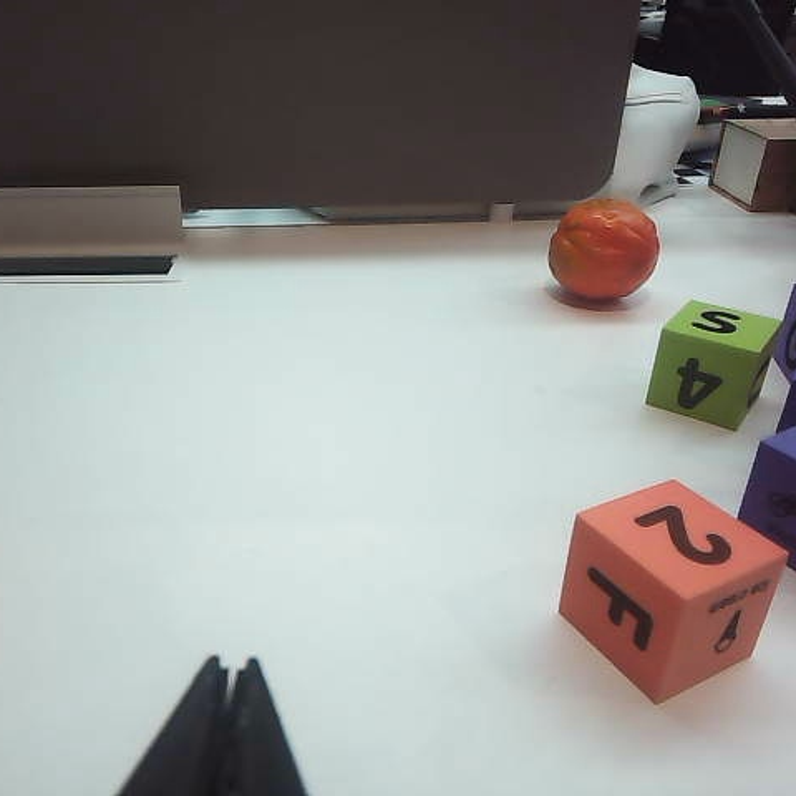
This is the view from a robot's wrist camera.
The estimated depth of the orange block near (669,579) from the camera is 25.2 cm.
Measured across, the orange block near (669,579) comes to 7.9 cm.
